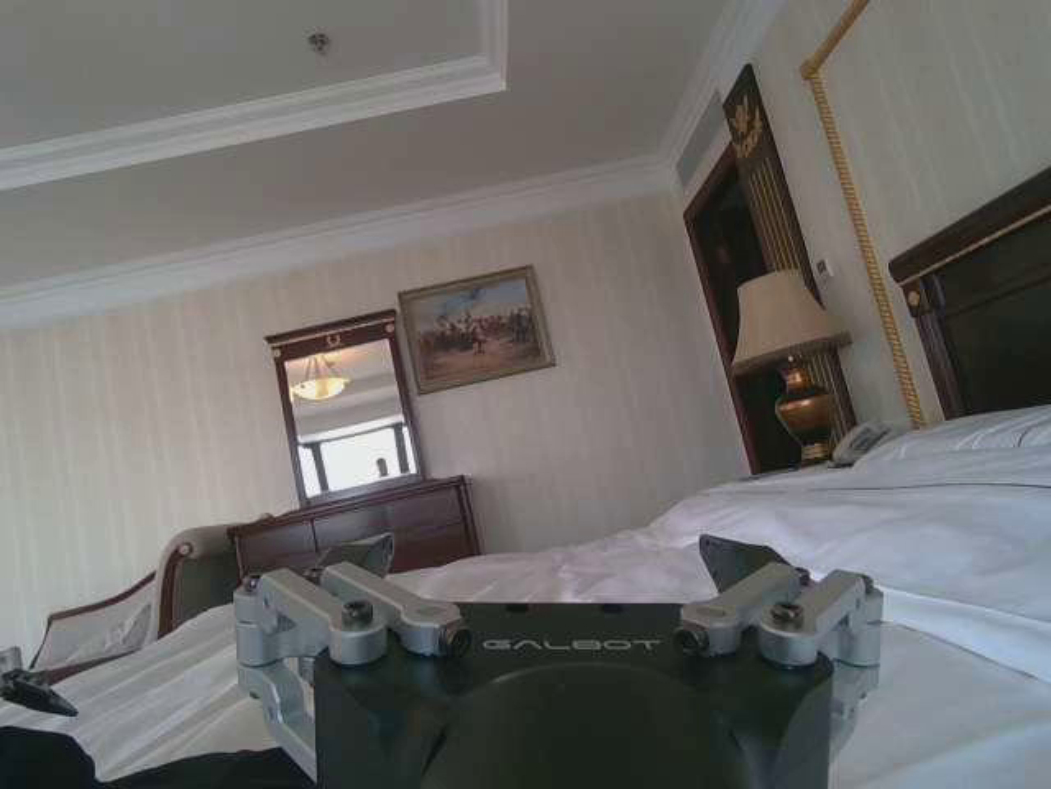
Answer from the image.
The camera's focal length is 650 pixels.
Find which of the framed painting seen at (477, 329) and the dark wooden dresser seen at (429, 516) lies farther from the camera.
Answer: framed painting
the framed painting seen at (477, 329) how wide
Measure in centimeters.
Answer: 77.0
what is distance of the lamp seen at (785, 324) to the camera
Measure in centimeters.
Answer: 224.9
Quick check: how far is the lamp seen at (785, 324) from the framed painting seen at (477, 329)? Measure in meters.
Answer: 1.826
